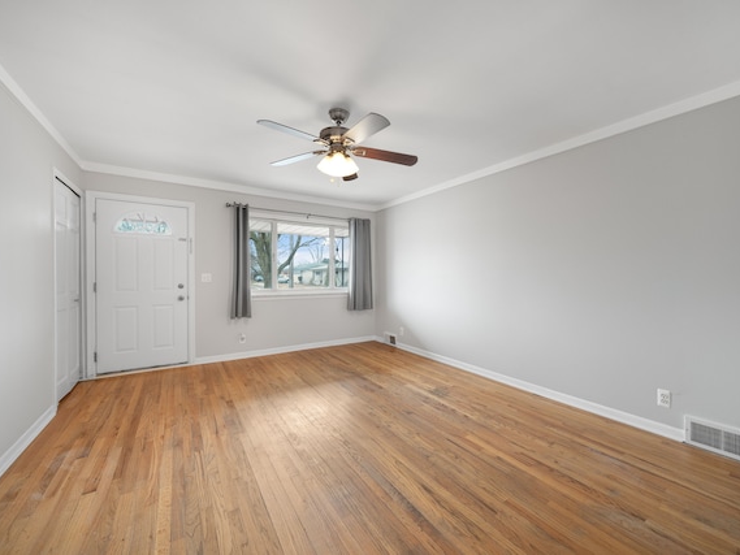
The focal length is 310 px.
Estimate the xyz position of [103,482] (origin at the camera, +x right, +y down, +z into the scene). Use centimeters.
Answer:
(-156, 120, 183)

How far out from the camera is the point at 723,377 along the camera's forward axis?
2.17m

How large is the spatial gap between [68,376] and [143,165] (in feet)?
7.93

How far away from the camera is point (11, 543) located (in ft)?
4.61

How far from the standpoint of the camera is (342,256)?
562 cm

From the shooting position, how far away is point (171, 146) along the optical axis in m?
3.11

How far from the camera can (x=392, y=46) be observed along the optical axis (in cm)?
177

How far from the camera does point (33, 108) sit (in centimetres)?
237

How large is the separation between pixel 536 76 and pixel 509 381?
2.94m

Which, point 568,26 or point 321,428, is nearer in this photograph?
point 568,26

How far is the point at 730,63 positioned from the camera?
1.90 meters

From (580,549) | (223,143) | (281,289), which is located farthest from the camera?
(281,289)

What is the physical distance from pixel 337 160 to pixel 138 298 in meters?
3.22

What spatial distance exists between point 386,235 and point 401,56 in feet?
12.2

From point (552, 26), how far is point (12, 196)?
11.4 feet

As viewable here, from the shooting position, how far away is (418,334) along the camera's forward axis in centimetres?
485

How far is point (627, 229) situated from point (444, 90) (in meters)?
1.93

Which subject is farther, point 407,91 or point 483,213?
point 483,213

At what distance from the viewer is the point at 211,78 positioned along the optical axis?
6.72ft

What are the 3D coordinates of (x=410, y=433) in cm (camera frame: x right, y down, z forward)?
(31, 122, 243)

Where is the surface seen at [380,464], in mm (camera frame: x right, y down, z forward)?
(68, 1215, 2022)

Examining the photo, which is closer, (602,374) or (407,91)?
(407,91)

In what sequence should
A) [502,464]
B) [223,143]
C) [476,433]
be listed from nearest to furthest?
[502,464]
[476,433]
[223,143]
